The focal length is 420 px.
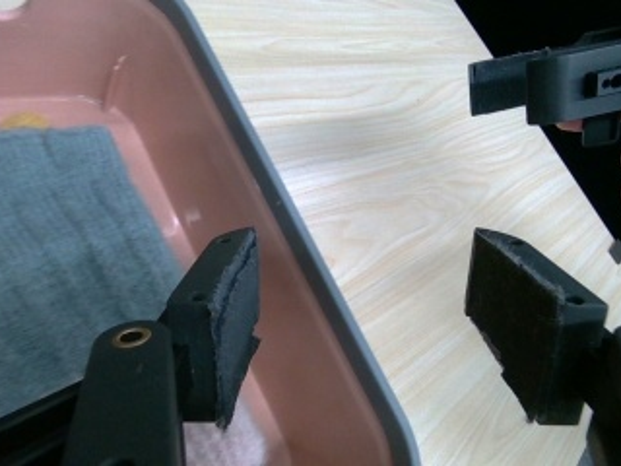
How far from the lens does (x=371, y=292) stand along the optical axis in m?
0.30

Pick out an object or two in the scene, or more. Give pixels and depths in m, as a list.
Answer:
- folded grey knit cloth [22, 241]: 0.140 m

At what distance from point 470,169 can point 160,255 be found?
1.199 feet

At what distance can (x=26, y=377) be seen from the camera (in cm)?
11.7

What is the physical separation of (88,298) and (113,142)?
0.247 feet

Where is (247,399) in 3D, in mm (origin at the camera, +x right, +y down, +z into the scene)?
(-33, 87, 221)

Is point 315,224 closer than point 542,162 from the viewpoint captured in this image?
Yes

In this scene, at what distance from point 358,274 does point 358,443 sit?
0.14 metres

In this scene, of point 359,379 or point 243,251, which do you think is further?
point 359,379

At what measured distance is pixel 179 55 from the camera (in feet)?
0.66

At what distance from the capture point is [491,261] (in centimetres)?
8.9

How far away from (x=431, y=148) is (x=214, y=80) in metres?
0.28

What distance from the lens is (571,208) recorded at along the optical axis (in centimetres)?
51.9

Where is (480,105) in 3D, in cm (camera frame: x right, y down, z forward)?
(8.0, -6.0, 19.6)

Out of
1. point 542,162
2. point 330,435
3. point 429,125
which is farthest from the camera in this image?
point 542,162

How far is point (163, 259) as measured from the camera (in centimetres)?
15.2

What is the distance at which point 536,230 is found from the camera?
17.83 inches

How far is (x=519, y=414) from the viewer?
320 mm
